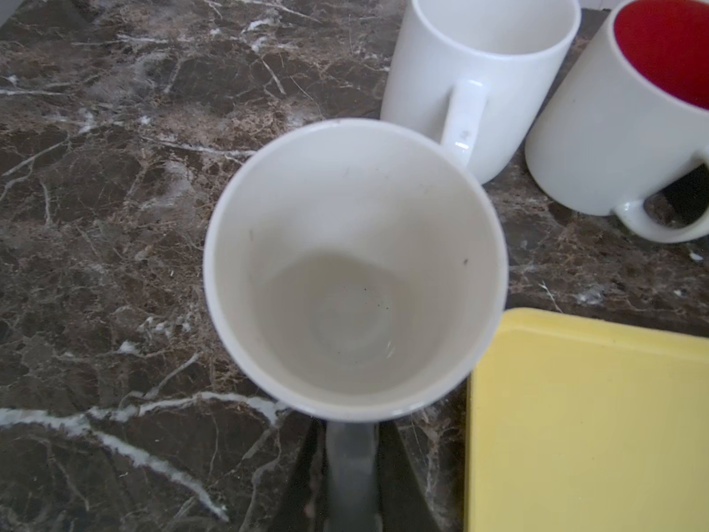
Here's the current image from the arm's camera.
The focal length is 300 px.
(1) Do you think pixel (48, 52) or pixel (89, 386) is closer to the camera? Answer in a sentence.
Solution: Pixel (89, 386) is nearer the lens.
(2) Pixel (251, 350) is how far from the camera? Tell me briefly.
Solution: Roughly 72 mm from the viewpoint.
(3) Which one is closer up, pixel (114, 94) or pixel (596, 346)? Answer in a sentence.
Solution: Pretty sure it's pixel (596, 346).
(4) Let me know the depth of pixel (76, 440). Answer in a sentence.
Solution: I'd estimate 149 mm.
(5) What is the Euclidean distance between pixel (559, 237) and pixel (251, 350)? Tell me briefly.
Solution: Looks like 208 mm.
